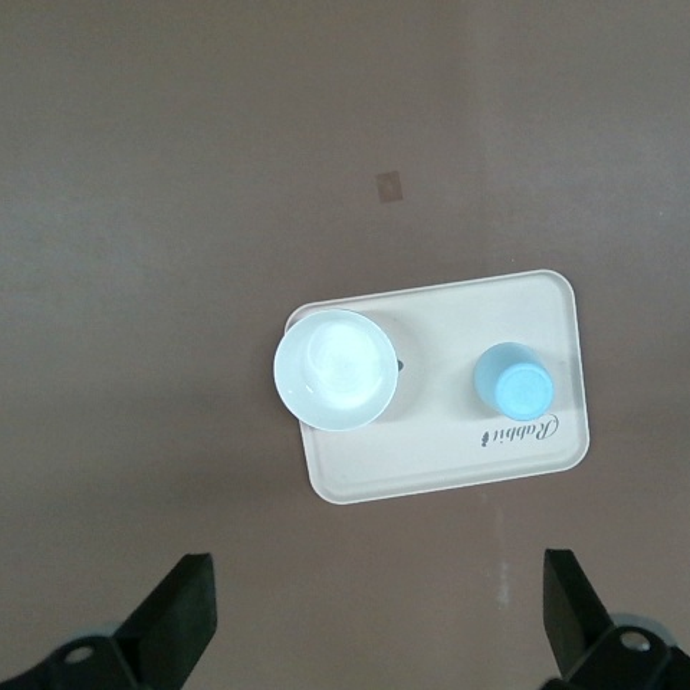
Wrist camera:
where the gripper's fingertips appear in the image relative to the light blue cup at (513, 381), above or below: below
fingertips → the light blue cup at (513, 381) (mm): 365
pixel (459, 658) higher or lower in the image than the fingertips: lower
